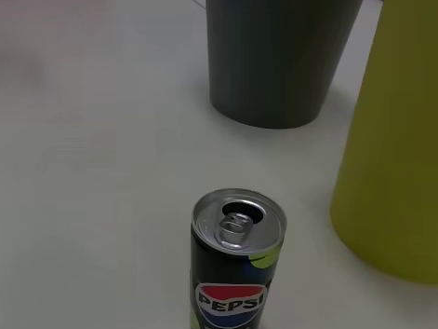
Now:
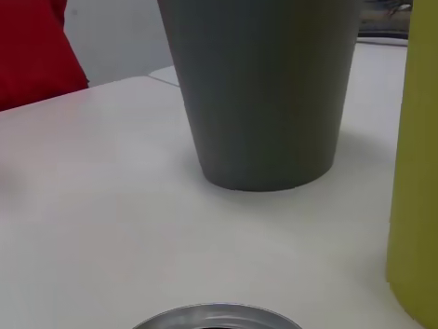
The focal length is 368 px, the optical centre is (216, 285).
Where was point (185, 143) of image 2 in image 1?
[199, 68]
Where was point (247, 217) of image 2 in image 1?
[241, 145]
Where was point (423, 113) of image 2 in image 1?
[368, 97]
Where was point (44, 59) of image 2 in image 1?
out of view
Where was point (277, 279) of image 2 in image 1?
hidden
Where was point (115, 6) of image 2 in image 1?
out of view
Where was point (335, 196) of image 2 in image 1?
[311, 143]
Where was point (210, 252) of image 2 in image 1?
[209, 165]
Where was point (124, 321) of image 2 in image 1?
[141, 200]
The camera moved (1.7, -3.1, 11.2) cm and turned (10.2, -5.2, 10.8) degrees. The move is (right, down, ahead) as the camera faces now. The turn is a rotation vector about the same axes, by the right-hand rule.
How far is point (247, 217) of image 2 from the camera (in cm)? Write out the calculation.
Same point in image 1: (241, 145)
Lens distortion: small
With the camera's turn undone = (241, 145) rotated by (-10.2, 5.2, -10.8) degrees = (253, 210)
Parallax in y = 210 − 217 = -7 px, too small to triangulate
Estimated depth ≈ 34.5 cm
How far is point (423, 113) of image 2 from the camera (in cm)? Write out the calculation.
Same point in image 1: (368, 97)
Lens distortion: small
With the camera's turn undone = (368, 97) rotated by (-10.2, 5.2, -10.8) degrees = (364, 142)
Parallax in x = 364 − 423 = -59 px
Pixels from centre = 364 − 216 = 148 px
Depth = (focal length × move right − pixels from centre × move ahead) ÷ parallax = (368 × 1.7 − 148 × 11.2) ÷ (-59) = (625.6 − 1657.6) ÷ (-59) = -1032 ÷ (-59) = 17.5 cm
